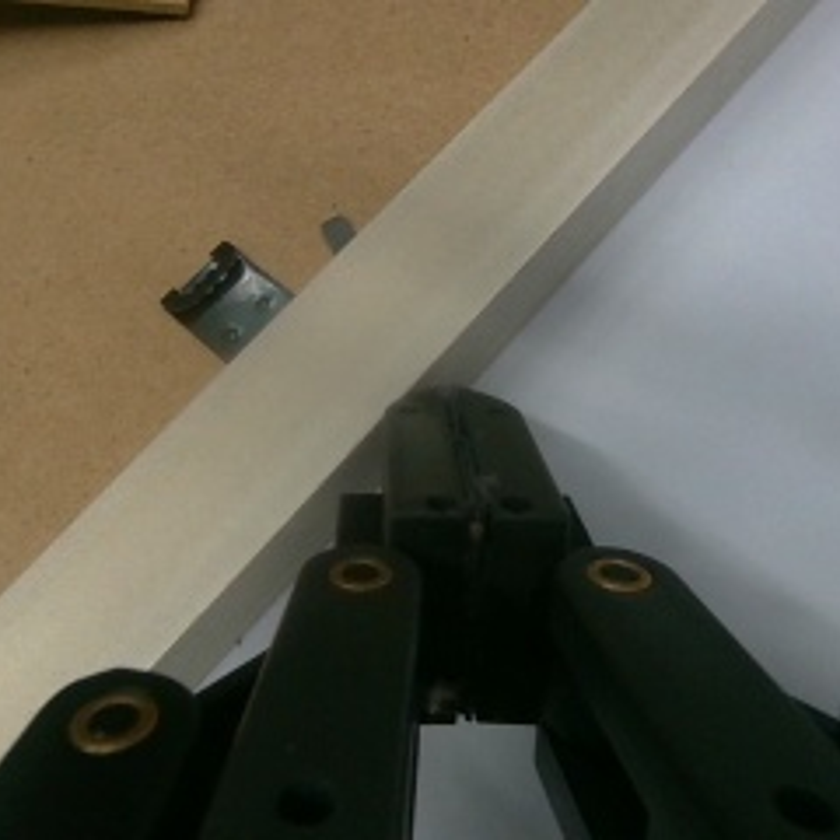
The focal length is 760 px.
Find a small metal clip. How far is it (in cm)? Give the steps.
Position in the image: (229, 302)
Opposite edges: (194, 332), (258, 268)
Size in the image = sqrt((258 - 194)^2 + (332 - 268)^2) = 91 px
Actual size: about 1.8 cm
Depth = focal length * actual size / size in the image = 760 * 1.8 / 91 = 15.0 cm
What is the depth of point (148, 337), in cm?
15.6
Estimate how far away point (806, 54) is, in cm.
16.0
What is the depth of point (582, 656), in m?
0.064
